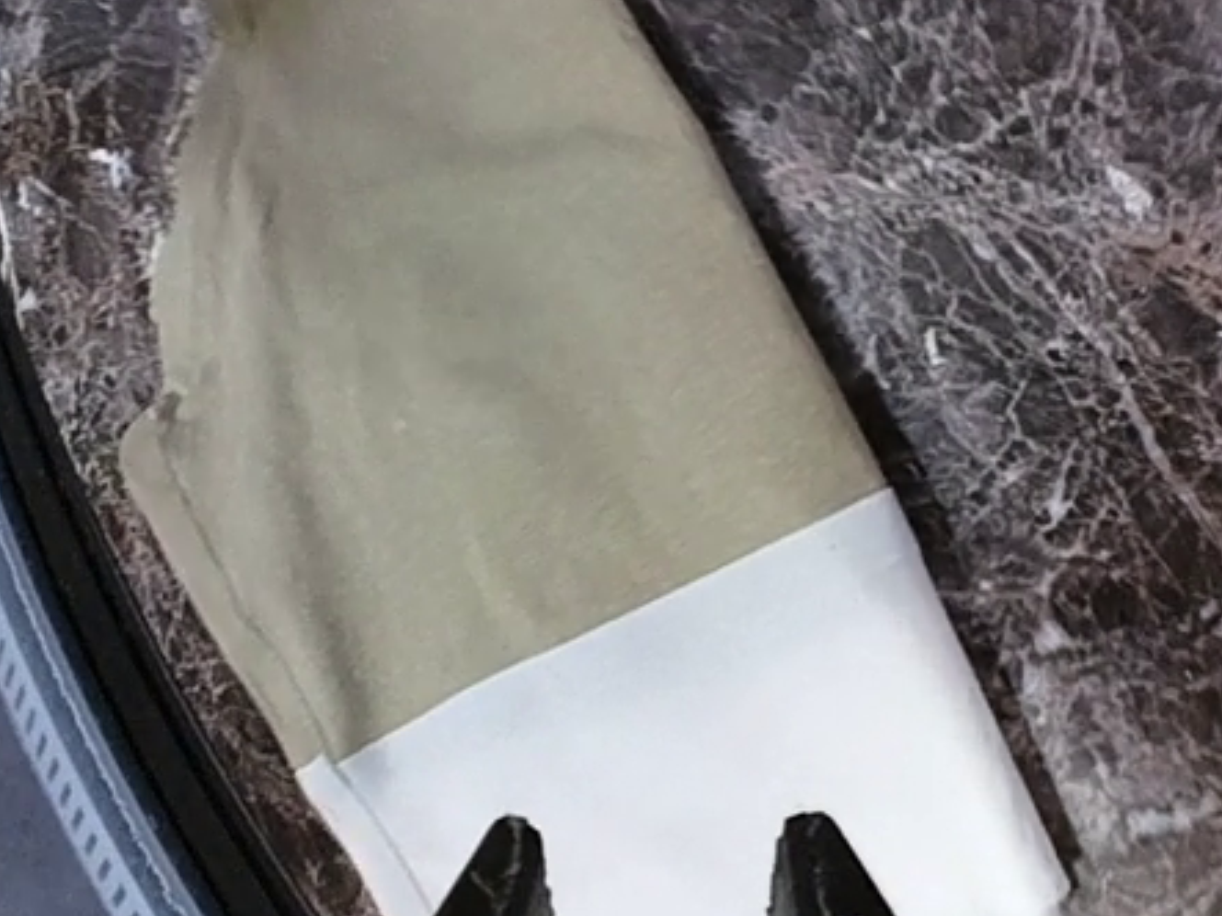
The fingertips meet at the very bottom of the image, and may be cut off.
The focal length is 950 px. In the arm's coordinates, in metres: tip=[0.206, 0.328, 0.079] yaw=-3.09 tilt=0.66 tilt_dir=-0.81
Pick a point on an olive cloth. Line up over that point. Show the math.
Olive cloth: pixel (500, 470)
Where the gripper would land: (835, 743)
Error right in the image ≈ -0.065 m
Error up in the image ≈ 0.047 m
Image right, in the arm's axes = (cos(yaw), sin(yaw)) = (cos(-3.09), sin(-3.09)) = (-0.999, -0.052)
Image up, in the arm's axes = (-sin(yaw), cos(yaw)) = (0.052, -0.999)
Move = error right × image right + error up × image up = -0.065 × (-0.999, -0.052) + 0.047 × (0.052, -0.999) = (0.067, -0.044) m
New position = tip + move = (0.206, 0.328) + (0.067, -0.044) = (0.273, 0.284) m
Length of the move = √(0.067² + (-0.044)²) = 0.080 m
Already lined up (within 0.02 m)? 0.080 ≥ 0.02, so no
